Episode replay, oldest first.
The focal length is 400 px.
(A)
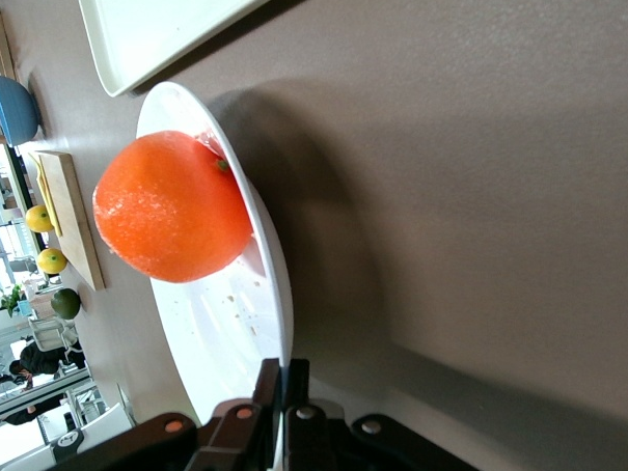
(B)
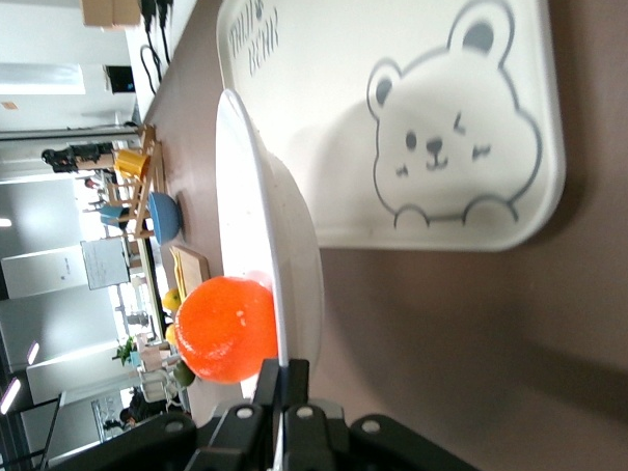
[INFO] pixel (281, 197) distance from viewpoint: 18.0 cm.
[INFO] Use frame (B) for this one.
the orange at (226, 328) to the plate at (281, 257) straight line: 10.4 cm.
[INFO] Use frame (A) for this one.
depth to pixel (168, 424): 10.8 cm.
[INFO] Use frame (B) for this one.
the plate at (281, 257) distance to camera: 16.5 cm.
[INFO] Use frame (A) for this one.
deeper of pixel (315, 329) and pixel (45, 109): Pixel (45, 109).
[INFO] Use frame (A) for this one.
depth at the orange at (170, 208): 17.6 cm.
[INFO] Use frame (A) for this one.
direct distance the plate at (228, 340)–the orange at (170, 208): 11.3 cm.
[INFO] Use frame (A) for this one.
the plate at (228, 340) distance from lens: 25.6 cm.
